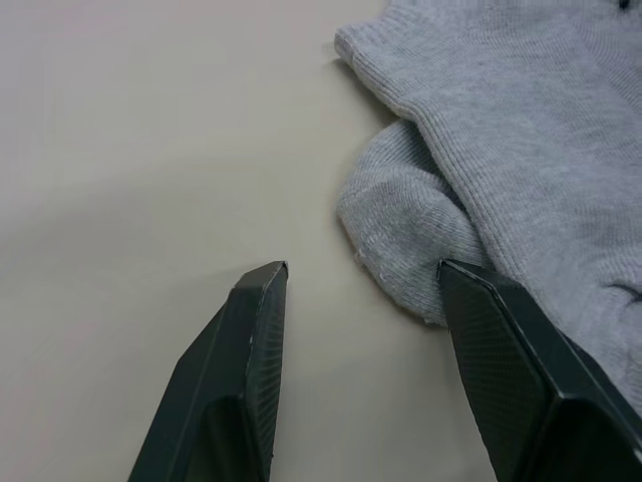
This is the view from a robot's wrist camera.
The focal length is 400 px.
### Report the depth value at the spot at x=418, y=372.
~9.7 cm

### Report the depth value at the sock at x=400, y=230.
~9.7 cm

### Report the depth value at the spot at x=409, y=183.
~9.9 cm

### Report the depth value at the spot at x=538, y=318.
~6.5 cm

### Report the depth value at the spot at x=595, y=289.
~9.7 cm

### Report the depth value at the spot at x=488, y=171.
~9.8 cm

